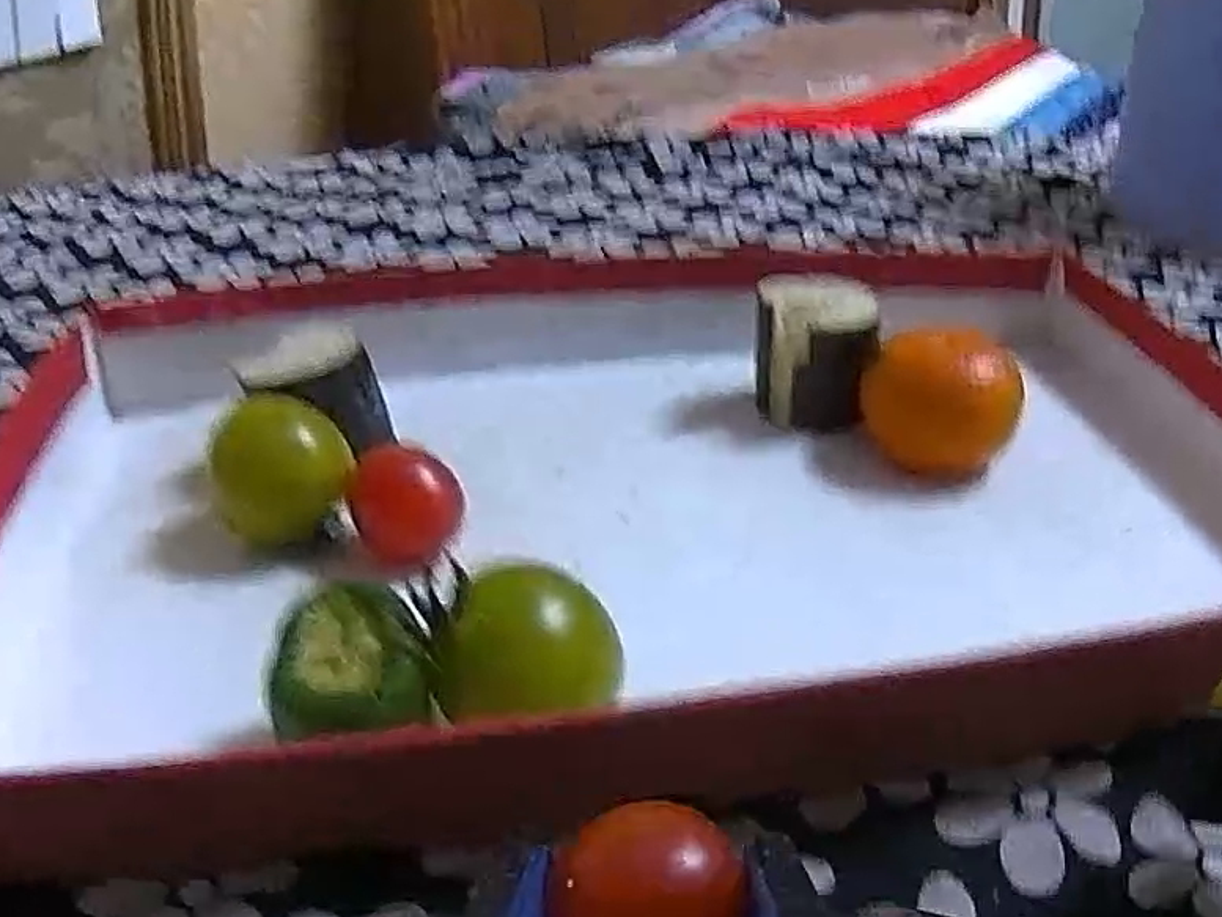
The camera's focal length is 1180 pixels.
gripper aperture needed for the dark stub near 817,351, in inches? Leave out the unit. 1.3
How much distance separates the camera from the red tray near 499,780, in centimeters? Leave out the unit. 18.8
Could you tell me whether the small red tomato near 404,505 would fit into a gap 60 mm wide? yes
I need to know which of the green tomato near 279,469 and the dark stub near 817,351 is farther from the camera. dark stub
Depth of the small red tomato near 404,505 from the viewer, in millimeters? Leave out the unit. 258
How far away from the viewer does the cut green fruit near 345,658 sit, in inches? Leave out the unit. 7.8
